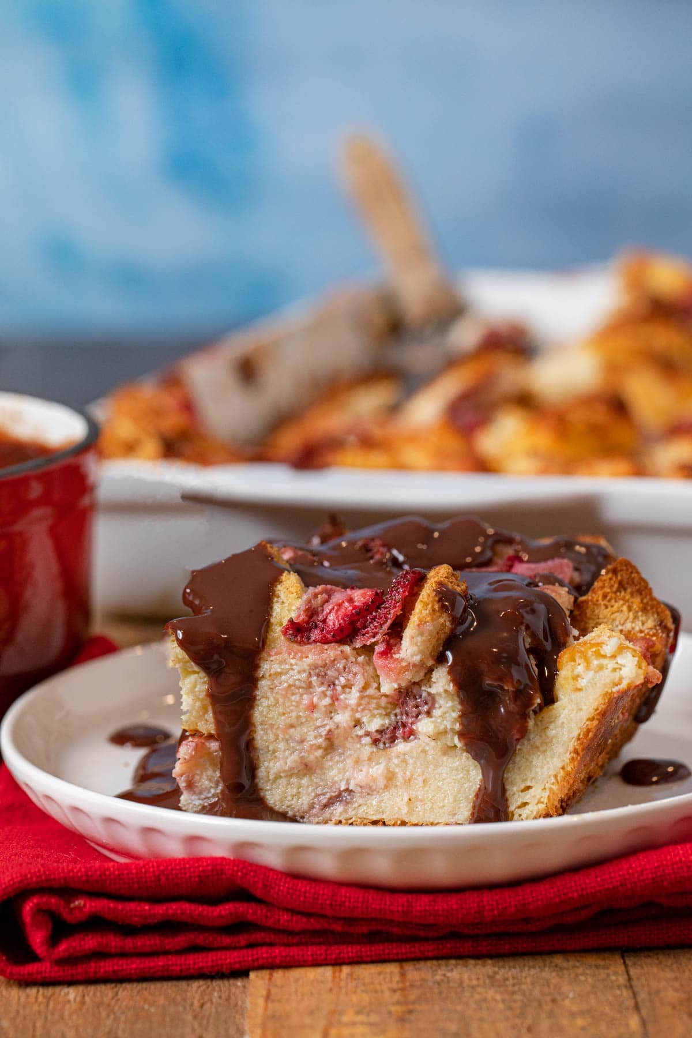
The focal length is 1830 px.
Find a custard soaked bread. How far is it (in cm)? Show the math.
Location: (413, 676)
Edges: (185, 700), (670, 643)
Size in the image = sqrt((670 - 185)^2 + (700 - 643)^2) = 488 px
True size ≈ 9.0 cm
Depth = focal length * true size / size in the image = 1830 * 9.0 / 488 = 33.8 cm
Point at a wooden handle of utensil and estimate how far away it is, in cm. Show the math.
Location: (397, 233)
Edges: (352, 136), (437, 319)
Size in the image = sqrt((437 - 352)^2 + (319 - 136)^2) = 202 px
True size ≈ 8.6 cm
Depth = focal length * true size / size in the image = 1830 * 8.6 / 202 = 77.9 cm
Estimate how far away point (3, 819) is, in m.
0.36
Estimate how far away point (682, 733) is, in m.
0.38
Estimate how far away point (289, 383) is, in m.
0.68
